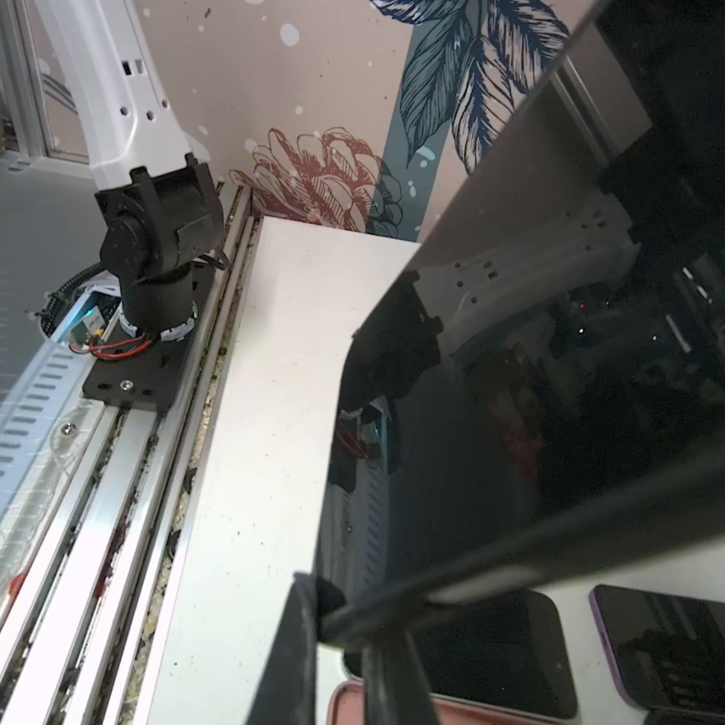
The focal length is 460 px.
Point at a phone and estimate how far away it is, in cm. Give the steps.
Position in the image: (697, 655)
Endpoints: (704, 713), (720, 602)
Apparent size = √((720 − 704)² + (713 − 602)²) = 112 px
True size ≈ 8.0 cm
Depth = focal length × true size ÷ apparent size = 460 × 8.0 ÷ 112 = 32.9 cm
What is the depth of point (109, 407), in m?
0.38
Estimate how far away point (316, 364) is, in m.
0.46
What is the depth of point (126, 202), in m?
0.34
